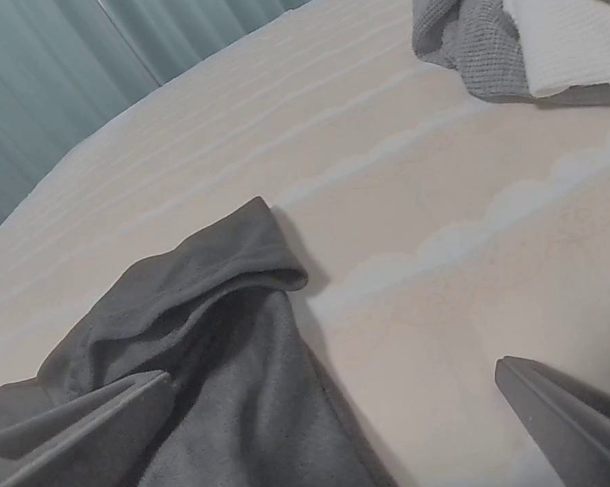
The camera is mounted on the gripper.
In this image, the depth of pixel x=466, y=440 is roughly 7.7 cm.
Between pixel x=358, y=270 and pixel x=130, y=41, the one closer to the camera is pixel x=358, y=270.
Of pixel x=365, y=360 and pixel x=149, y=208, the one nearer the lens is pixel x=365, y=360.
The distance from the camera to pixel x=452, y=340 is 9.6 cm.
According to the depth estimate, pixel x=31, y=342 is 23.1 cm from the camera.
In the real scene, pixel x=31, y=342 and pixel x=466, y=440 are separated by 29.2 cm, point to point.
